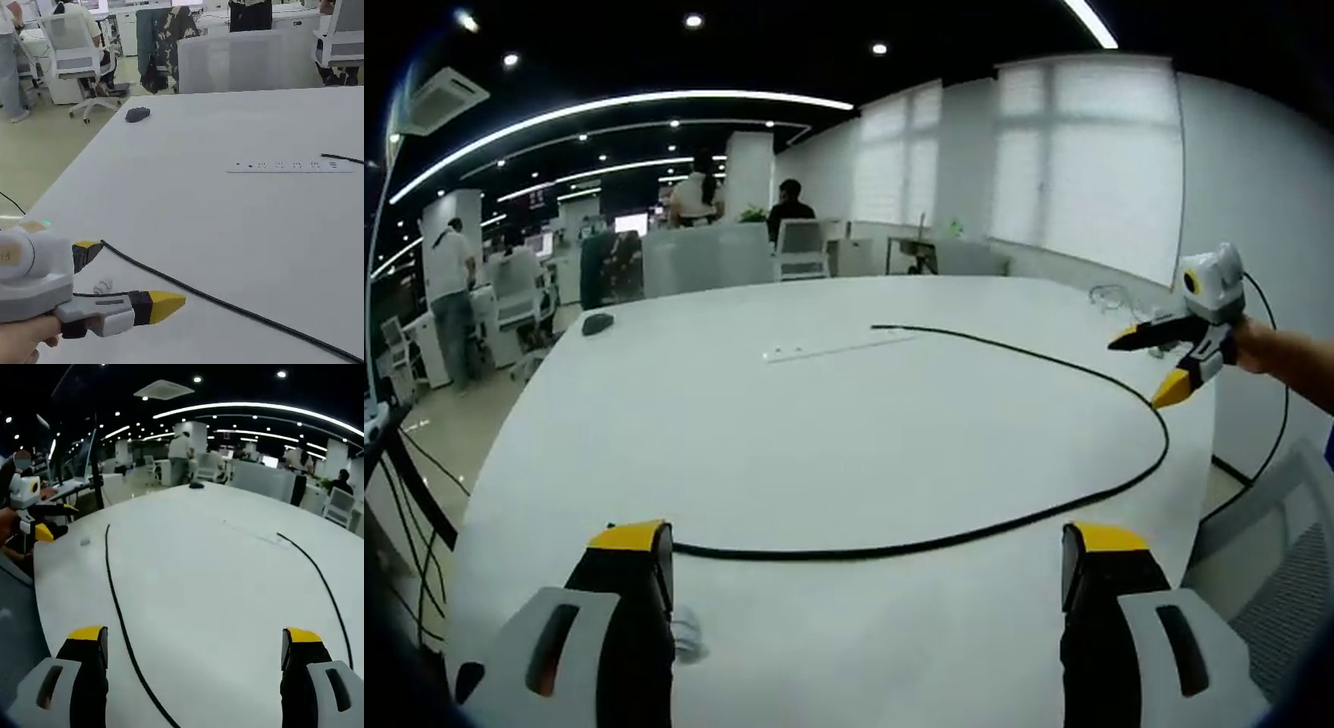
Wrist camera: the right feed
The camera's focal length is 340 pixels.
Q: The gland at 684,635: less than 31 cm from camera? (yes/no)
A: yes
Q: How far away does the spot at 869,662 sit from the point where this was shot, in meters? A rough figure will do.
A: 0.15 m
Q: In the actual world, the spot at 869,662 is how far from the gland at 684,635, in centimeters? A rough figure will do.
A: 12 cm
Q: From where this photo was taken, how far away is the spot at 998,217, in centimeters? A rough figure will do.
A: 264 cm
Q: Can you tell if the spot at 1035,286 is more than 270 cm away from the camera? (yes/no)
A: no
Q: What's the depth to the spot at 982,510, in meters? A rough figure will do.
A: 0.26 m
